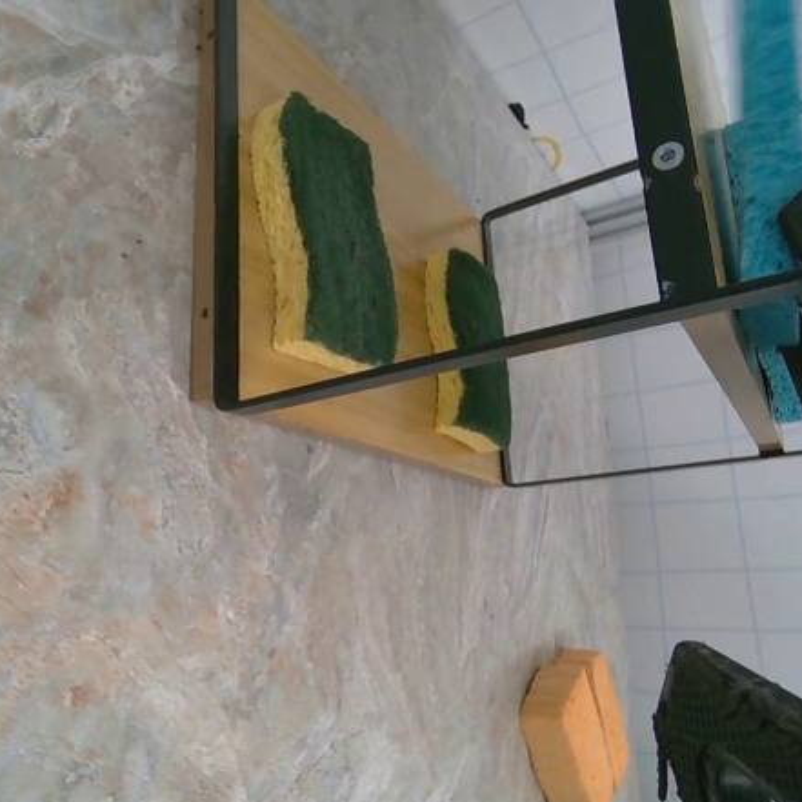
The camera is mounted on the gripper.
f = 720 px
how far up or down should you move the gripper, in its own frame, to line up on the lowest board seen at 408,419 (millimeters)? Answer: 96mm down.
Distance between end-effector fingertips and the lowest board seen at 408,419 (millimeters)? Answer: Roughly 302mm.
